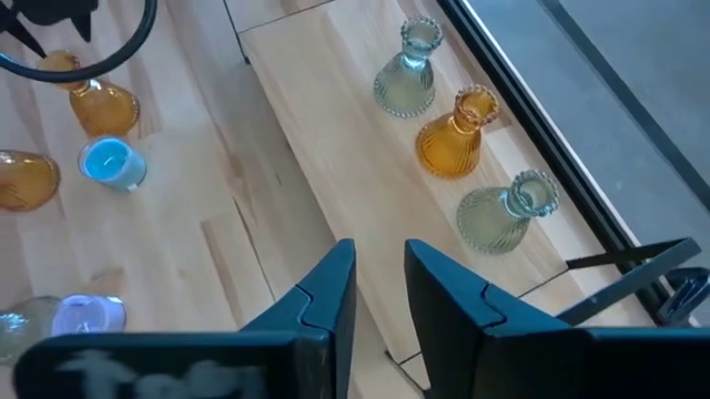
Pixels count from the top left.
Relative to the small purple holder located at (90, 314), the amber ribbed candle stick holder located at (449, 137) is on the right in the image.
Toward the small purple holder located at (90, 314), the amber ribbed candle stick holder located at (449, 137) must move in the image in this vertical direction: down.
